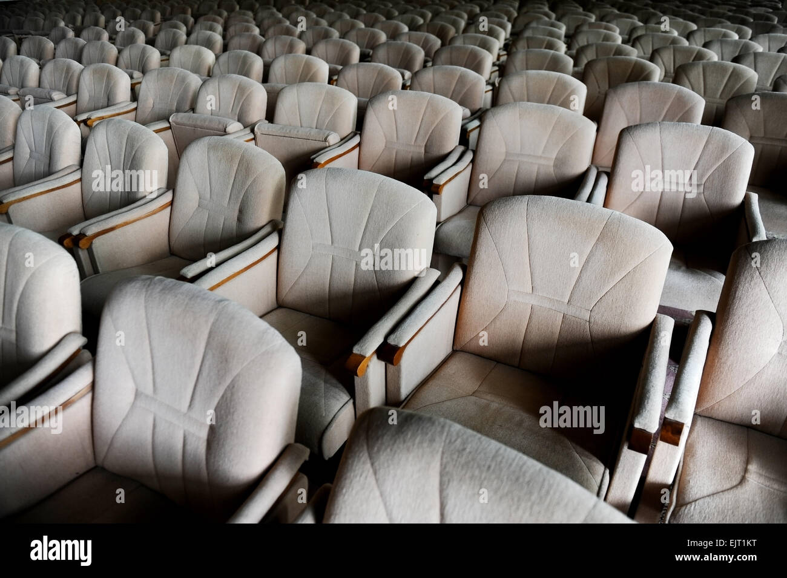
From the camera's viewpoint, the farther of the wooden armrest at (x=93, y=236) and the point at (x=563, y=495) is the wooden armrest at (x=93, y=236).
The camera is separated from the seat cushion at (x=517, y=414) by 1.91 meters.
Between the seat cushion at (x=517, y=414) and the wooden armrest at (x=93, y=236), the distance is 1.51 meters.
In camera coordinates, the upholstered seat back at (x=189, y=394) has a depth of 1.62 meters.
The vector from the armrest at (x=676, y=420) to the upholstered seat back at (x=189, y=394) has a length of 1.04 meters.
